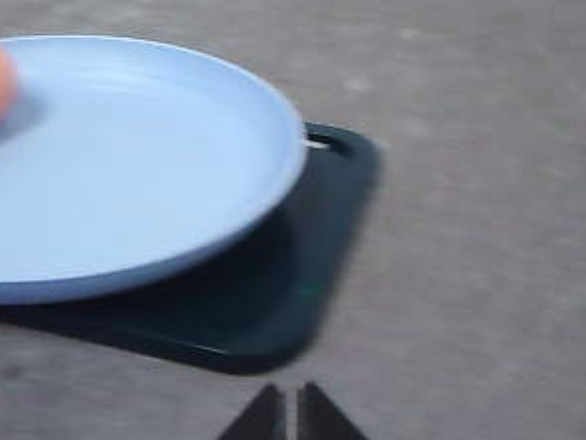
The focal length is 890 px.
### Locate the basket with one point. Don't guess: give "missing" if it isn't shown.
missing

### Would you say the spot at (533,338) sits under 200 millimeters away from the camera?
No.

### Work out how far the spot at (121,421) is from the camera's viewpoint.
278 millimeters.

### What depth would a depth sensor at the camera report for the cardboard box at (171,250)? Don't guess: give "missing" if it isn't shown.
missing

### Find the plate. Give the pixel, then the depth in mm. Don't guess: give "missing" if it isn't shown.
(133,178), 377 millimeters

